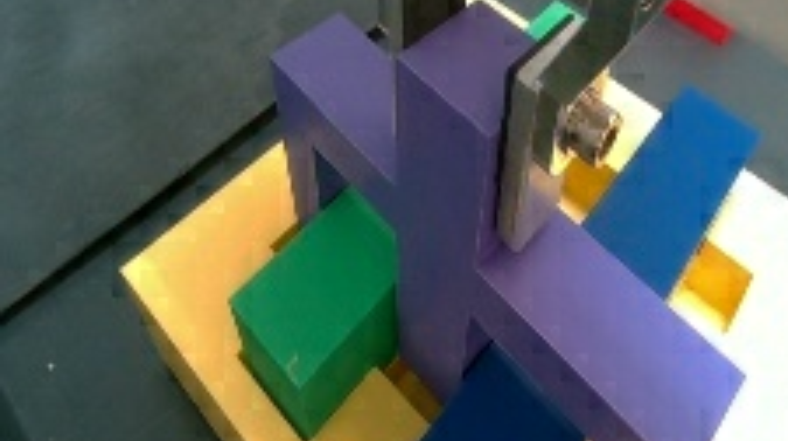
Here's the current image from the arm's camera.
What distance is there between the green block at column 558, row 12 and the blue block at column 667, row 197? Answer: 9.9cm
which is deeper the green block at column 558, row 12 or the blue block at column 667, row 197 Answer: the green block
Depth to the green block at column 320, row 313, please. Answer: 18.1cm
